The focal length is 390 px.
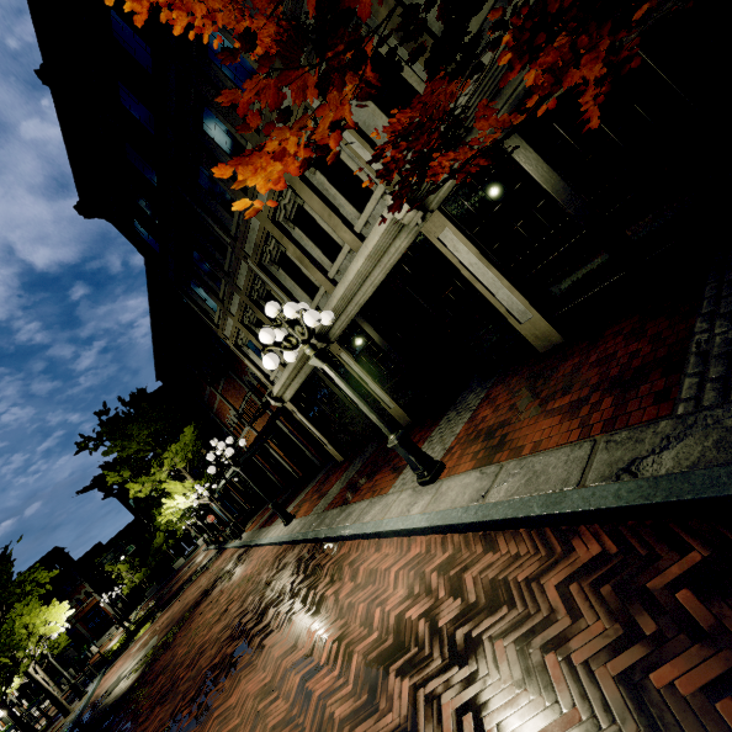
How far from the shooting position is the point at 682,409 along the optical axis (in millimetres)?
3096

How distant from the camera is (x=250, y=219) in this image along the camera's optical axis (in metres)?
9.69

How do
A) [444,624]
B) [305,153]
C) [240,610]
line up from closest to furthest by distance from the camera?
[305,153], [444,624], [240,610]

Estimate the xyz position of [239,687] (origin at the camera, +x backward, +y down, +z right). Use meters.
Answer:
(-5.82, 4.70, -1.85)

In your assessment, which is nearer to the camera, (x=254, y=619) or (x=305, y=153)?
(x=305, y=153)

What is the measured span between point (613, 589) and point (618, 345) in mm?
3265

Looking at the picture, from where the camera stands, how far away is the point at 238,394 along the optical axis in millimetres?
21021

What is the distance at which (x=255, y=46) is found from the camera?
226 centimetres

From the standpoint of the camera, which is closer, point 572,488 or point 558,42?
point 558,42

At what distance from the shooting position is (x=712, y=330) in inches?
141

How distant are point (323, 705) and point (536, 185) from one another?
6694 mm

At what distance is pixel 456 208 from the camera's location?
21.1 feet

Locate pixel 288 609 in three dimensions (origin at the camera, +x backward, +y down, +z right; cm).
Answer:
(-685, 420, -133)

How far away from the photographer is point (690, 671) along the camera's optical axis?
1895 millimetres

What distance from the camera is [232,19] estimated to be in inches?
131

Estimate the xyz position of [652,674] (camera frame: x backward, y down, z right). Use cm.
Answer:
(-200, 154, 143)

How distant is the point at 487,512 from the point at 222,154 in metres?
9.35

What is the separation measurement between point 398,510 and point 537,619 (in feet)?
11.2

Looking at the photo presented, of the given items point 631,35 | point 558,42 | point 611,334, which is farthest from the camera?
point 611,334

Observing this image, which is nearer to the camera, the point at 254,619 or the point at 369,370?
the point at 254,619

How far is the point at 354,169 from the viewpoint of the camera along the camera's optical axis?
23.5ft

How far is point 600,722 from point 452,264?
619 cm

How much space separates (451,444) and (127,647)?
25732mm
